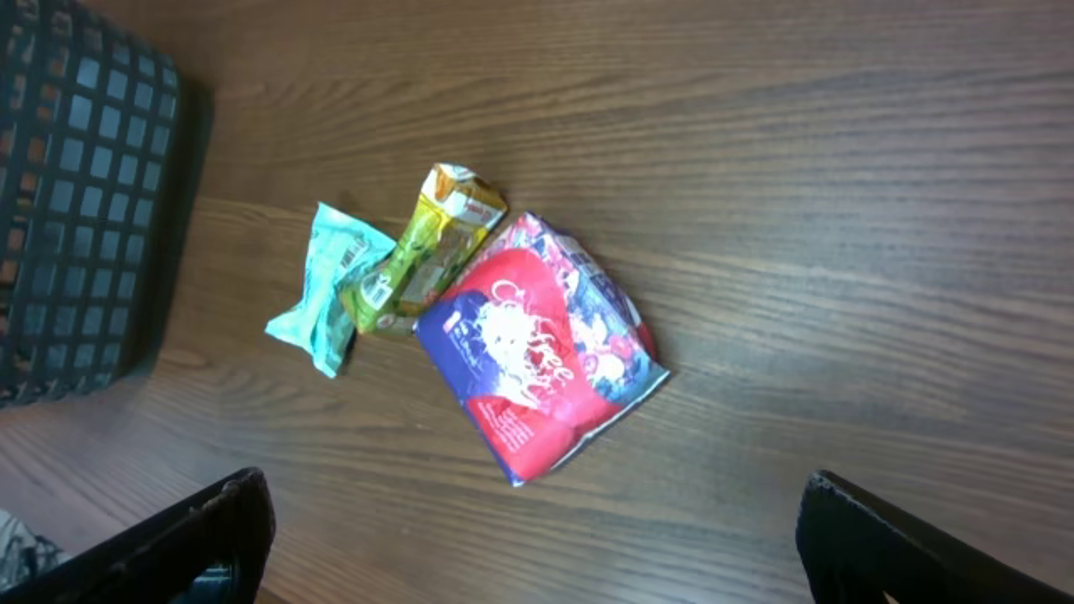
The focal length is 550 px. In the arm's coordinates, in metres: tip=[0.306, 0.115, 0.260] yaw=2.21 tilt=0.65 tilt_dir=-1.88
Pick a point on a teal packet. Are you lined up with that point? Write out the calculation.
Teal packet: at (353, 245)
Spot straight below the gripper: (707, 389)
Offset right in the image ≈ -0.273 m
Offset up in the image ≈ 0.106 m
Image right, in the arm's axes = (cos(yaw), sin(yaw)) = (cos(2.21), sin(2.21)) = (-0.597, 0.803)
Image up, in the arm's axes = (-sin(yaw), cos(yaw)) = (-0.803, -0.597)
Move = offset right * image right + offset up * image up = -0.273 * (-0.597, 0.803) + 0.106 * (-0.803, -0.597) = (0.078, -0.283) m
New position = tip + move = (0.306, 0.115) + (0.078, -0.283) = (0.384, -0.168) m
Distance to move = sqrt(0.078^2 + (-0.283)^2) = 0.294 m
Lined up (within 0.02 m)? 0.294 >= 0.02, so no
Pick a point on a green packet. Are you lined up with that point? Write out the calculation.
Green packet: at (460, 210)
Spot straight below the gripper: (707, 389)
Offset right in the image ≈ -0.156 m
Offset up in the image ≈ 0.119 m
Image right, in the arm's axes = (cos(yaw), sin(yaw)) = (cos(2.21), sin(2.21)) = (-0.597, 0.803)
Image up, in the arm's axes = (-sin(yaw), cos(yaw)) = (-0.803, -0.597)
Move = offset right * image right + offset up * image up = -0.156 * (-0.597, 0.803) + 0.119 * (-0.803, -0.597) = (-0.002, -0.196) m
New position = tip + move = (0.306, 0.115) + (-0.002, -0.196) = (0.304, -0.081) m
Distance to move = sqrt((-0.002)^2 + (-0.196)^2) = 0.196 m
Lined up (within 0.02 m)? 0.196 >= 0.02, so no
